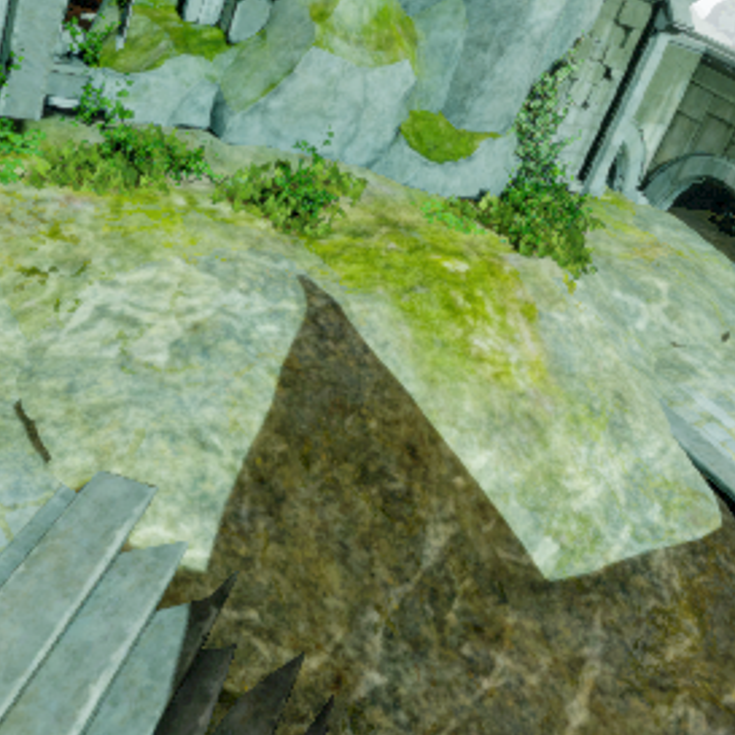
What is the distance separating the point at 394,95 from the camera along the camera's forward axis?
600 inches

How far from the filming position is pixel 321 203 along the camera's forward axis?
14.1 meters

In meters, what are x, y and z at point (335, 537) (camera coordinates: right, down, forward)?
(-0.25, 1.80, 10.08)

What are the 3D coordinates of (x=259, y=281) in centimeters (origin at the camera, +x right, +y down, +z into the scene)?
(-134, -121, 1195)

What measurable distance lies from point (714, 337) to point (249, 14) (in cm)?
1128

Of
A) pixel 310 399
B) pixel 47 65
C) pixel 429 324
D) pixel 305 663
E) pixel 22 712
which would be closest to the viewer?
pixel 22 712

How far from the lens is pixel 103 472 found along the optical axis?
9366mm

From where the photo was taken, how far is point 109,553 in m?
8.57

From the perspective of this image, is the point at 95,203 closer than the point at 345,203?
Yes

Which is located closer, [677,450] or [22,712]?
[22,712]

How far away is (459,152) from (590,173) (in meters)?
7.72

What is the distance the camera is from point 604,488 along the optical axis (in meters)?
12.2

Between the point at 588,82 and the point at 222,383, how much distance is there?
14.1 meters

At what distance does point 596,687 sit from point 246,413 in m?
5.13

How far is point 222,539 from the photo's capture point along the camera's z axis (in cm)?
937

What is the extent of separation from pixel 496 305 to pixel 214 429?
17.5 feet

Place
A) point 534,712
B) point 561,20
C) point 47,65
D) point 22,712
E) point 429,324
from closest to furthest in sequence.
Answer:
1. point 22,712
2. point 534,712
3. point 429,324
4. point 47,65
5. point 561,20

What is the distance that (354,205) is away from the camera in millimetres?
14365

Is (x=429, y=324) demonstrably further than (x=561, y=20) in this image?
No

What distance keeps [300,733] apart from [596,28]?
16.8 metres

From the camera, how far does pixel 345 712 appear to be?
8896 mm

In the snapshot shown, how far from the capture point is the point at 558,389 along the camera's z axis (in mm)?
13147

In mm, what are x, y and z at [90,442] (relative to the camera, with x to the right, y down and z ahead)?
(-2667, 673, 9585)
